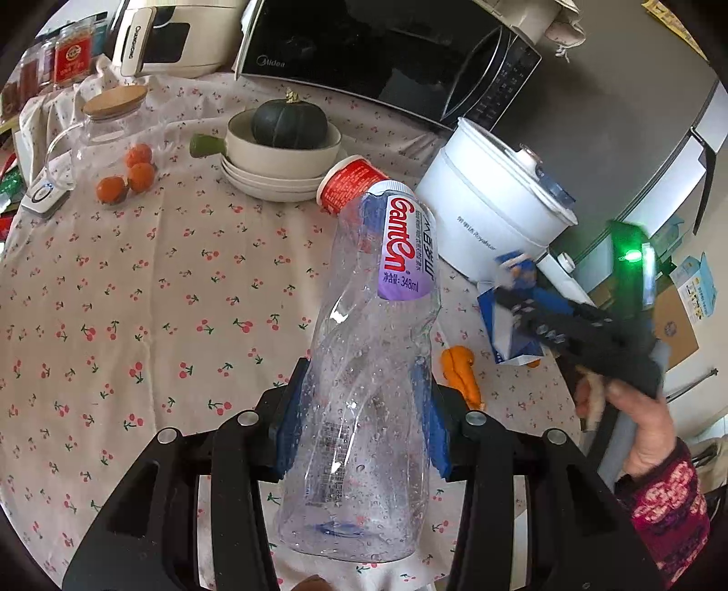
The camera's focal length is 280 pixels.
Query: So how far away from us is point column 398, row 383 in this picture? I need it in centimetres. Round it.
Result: ~9 cm
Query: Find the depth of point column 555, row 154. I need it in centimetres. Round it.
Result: ~46 cm
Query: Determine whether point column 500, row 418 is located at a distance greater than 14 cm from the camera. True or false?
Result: True
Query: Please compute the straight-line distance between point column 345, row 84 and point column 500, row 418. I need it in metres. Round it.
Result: ~0.50 m
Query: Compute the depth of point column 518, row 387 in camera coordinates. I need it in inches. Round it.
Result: ~13 in
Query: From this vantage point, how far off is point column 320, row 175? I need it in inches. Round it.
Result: ~13 in
